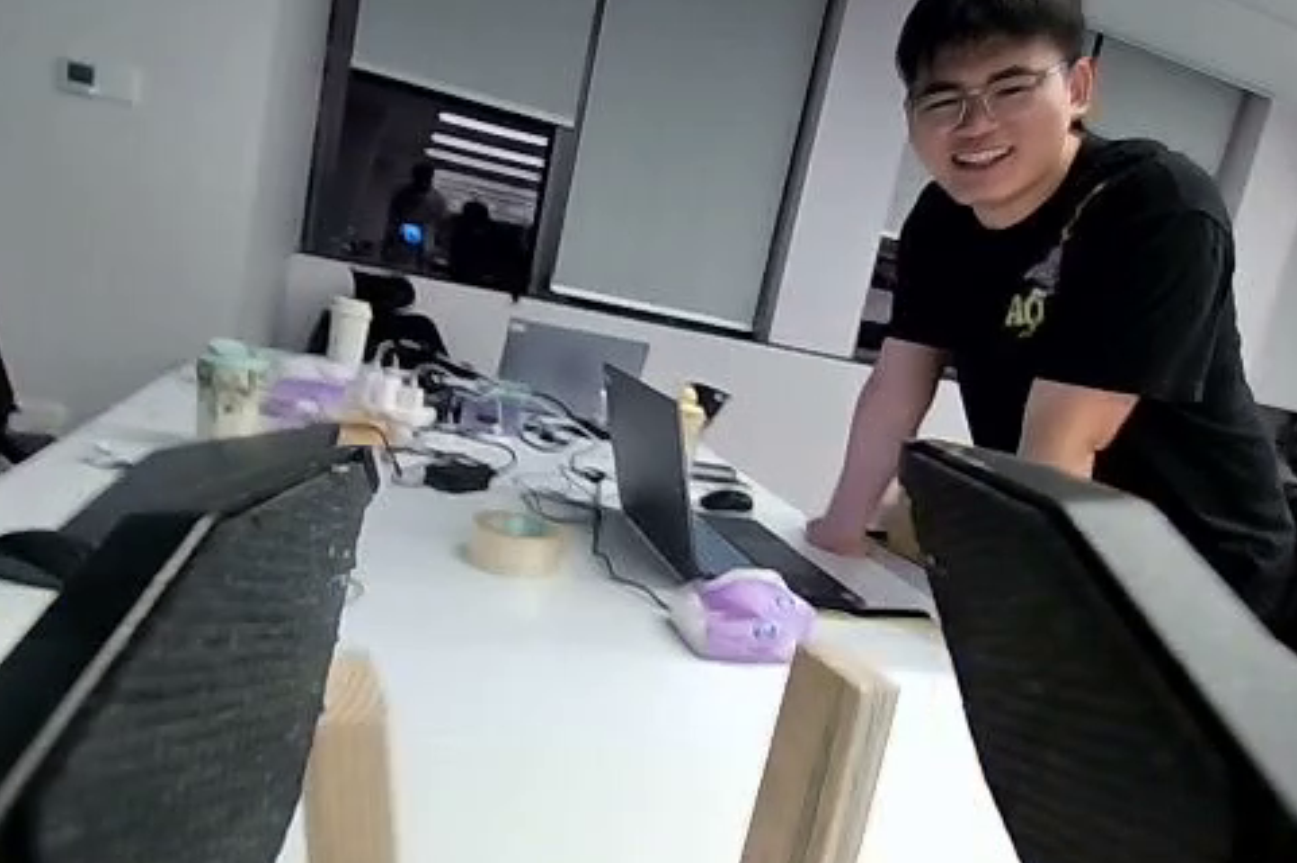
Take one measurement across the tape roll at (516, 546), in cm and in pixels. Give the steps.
Physical span ~ 10.4 cm
Opposite edges: (467, 543), (562, 543)
Span in pixels = 562 - 467 = 95 px
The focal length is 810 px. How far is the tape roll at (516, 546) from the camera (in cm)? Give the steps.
Distance from the camera = focal length * physical span / span in pixels = 810 * 10.4 / 95 = 88.7 cm
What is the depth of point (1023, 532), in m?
0.071
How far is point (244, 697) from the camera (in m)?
0.069
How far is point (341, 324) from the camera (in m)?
1.677
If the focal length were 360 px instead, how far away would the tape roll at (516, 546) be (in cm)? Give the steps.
Distance from the camera = focal length * physical span / span in pixels = 360 * 10.4 / 95 = 39.4 cm
